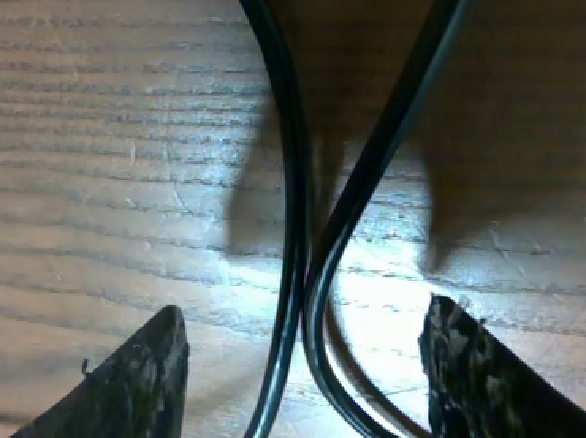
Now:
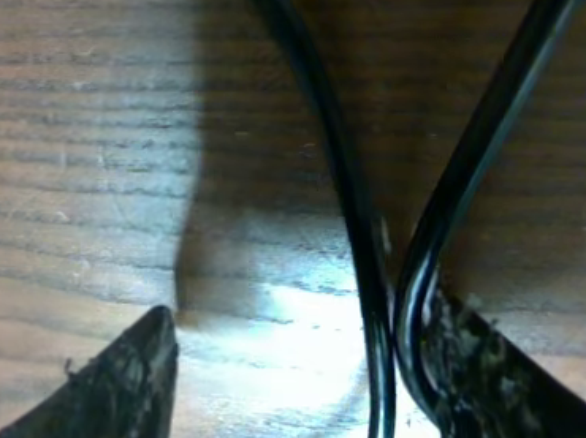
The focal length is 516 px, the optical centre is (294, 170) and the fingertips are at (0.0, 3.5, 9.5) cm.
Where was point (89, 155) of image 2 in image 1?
[155, 149]
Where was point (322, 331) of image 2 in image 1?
[352, 306]
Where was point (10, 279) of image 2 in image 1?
[80, 257]
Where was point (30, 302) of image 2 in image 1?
[97, 278]
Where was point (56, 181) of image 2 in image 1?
[125, 171]
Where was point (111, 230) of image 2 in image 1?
[171, 214]
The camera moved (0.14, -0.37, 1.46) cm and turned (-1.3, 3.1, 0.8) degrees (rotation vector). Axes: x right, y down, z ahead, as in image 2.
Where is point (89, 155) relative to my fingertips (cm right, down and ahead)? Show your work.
In image 1: (155, 149)
Lens distortion: small
Without the rotation = (155, 149) rotated by (1.3, -3.1, -0.8) degrees = (124, 139)
Shift in x = 124 - 89 = 35 px
Pixels from centre = 124 - 294 = -170 px
Depth = (focal length × move right - pixels from centre × move ahead) / shift = (516 × 0.14 - (-170) × 1.46) / 35 = (72.24 - (-248.2)) / 35 = 320.44 / 35 = 9.2 cm
Right of the camera = (x - centre x) × depth / focal length = (89 - 294) × 9.2 / 516 = -3.7 cm
Down from the camera = (y - centre y) × depth / focal length = (155 - 170) × 9.2 / 516 = -0.3 cm
Offset = (right, down, depth) - fingertips = (-3.7, -0.3, 9.2) - (0.0, 3.5, 9.5) = (-3.7, -3.8, -0.3) cm
Between the fingers? no
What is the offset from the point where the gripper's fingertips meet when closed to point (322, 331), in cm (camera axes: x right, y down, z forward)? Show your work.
In image 1: (352, 306)
Lens distortion: small
Without the rotation = (352, 306) rotated by (1.3, -3.1, -0.8) degrees = (325, 292)
Shift in y = 292 - 331 = -39 px
Pixels from centre = 292 - 170 = 122 px
Depth = (focal length × move down - pixels from centre × move ahead) / shift = (516 × (-0.37) - 122 × 1.46) / (-39) = (-190.92 - 178.12) / (-39) = -369.04 / (-39) = 9.5 cm
Right of the camera = (x - centre x) × depth / focal length = (322 - 294) × 9.5 / 516 = 0.5 cm
Down from the camera = (y - centre y) × depth / focal length = (331 - 170) × 9.5 / 516 = 3.0 cm
Offset = (right, down, depth) - fingertips = (0.5, 3.0, 9.5) - (0.0, 3.5, 9.5) = (0.5, -0.5, 0.0) cm
Between the fingers? yes
